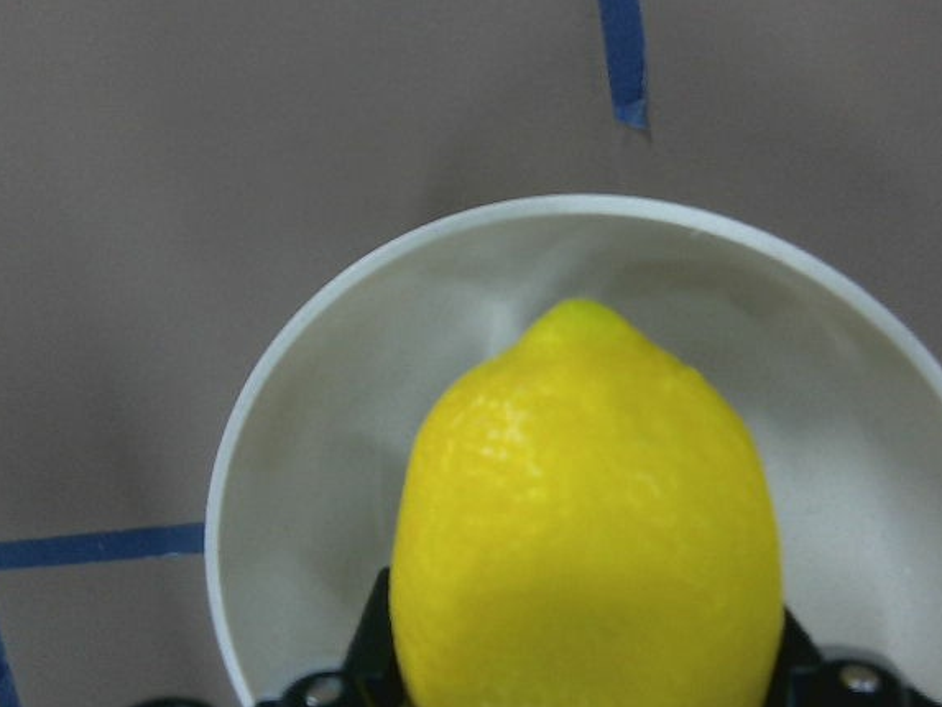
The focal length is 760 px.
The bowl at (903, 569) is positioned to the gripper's right.
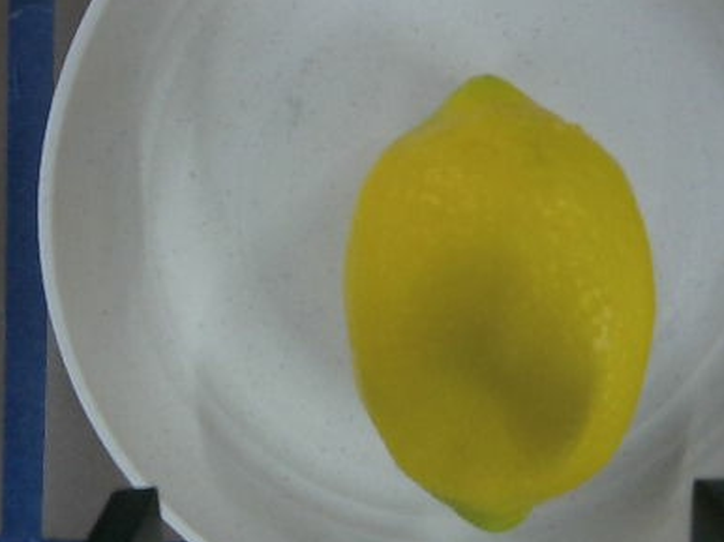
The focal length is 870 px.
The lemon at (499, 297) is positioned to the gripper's right.
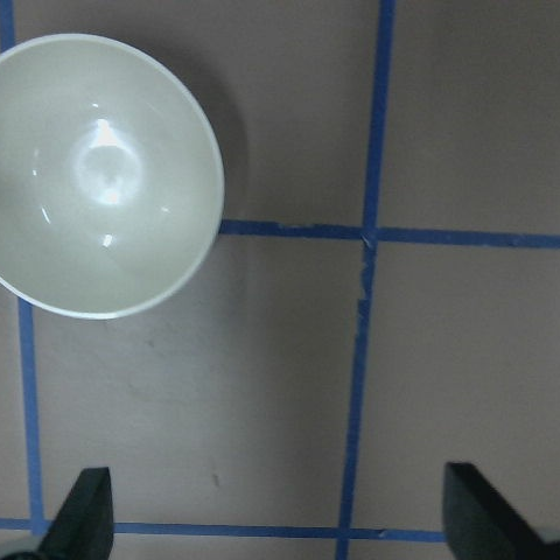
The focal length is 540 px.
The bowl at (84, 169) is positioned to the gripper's left.
